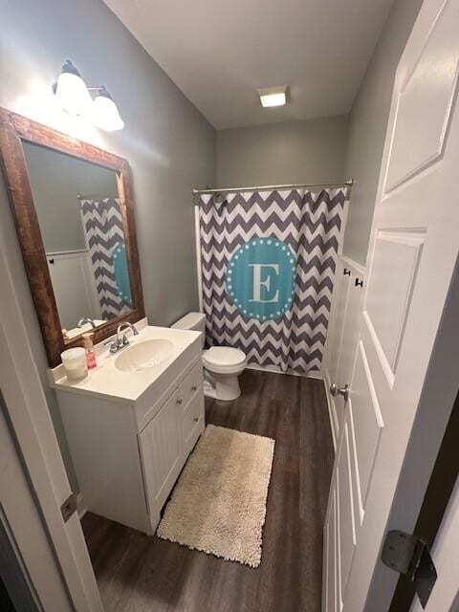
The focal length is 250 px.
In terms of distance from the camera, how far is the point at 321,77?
5.97ft

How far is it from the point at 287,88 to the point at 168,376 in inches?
90.3

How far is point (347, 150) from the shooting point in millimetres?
2359

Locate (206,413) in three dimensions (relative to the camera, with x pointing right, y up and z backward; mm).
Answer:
(-195, -897, -2076)

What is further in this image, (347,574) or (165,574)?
(165,574)

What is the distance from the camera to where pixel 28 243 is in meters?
0.98

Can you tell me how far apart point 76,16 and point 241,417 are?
99.0 inches

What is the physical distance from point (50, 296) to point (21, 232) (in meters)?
0.27

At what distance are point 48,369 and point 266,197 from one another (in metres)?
2.05

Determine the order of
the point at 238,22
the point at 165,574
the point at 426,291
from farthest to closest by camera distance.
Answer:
1. the point at 238,22
2. the point at 165,574
3. the point at 426,291

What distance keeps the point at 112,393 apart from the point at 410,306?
1085 mm

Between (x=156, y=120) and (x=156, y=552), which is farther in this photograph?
(x=156, y=120)

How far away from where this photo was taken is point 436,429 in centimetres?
35

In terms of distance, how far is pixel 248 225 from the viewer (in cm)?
236

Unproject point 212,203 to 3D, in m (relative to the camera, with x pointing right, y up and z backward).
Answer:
(-0.16, 0.99, -2.39)

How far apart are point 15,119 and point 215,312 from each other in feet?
6.66

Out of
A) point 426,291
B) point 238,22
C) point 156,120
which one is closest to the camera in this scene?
point 426,291

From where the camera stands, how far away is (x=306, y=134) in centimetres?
249

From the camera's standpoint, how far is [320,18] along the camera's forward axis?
134 centimetres

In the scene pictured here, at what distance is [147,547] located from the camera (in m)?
1.21

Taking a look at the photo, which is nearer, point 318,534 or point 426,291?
point 426,291

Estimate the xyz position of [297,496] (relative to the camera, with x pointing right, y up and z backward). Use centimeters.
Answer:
(40, -110, -144)

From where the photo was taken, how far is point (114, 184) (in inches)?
56.4
